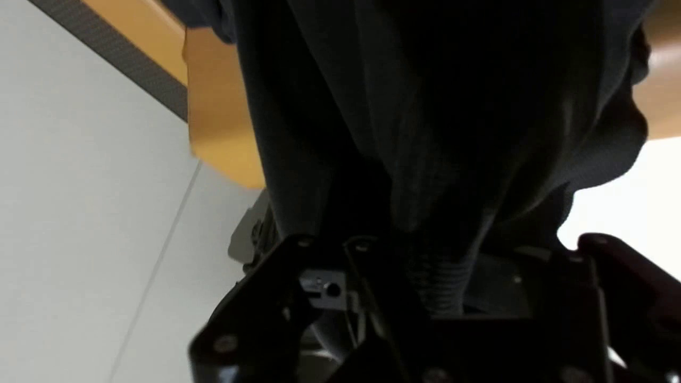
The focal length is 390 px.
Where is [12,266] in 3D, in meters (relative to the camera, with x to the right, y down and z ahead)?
(-1.010, 0.226, 1.195)

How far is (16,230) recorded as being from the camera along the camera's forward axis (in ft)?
4.03

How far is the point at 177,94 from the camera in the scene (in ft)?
6.12

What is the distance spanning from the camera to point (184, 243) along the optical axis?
1.80 metres

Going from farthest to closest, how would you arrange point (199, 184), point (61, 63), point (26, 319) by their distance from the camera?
point (199, 184) → point (61, 63) → point (26, 319)

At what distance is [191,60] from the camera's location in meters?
0.51

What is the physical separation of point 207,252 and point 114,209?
0.51m

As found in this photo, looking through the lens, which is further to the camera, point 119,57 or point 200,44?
point 119,57

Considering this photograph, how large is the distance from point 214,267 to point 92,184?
673 mm

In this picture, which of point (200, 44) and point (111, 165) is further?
point (111, 165)

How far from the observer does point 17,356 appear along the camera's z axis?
115.0 cm

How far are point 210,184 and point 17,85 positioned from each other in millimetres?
886

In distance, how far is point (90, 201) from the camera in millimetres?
1454

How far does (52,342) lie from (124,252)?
1.253 feet

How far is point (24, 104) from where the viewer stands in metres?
1.35

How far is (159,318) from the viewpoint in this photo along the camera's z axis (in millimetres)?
1579

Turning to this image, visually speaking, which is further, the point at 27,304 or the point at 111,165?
the point at 111,165

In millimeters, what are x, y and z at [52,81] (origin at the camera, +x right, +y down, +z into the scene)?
(-1084, -417, 1462)

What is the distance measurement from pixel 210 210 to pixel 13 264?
2.915ft

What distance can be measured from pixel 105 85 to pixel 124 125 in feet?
0.60

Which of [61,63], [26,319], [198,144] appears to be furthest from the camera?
[61,63]

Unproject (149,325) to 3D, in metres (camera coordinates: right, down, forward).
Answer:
(-0.760, 0.522, 1.534)

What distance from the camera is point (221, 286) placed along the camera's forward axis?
1.92 metres
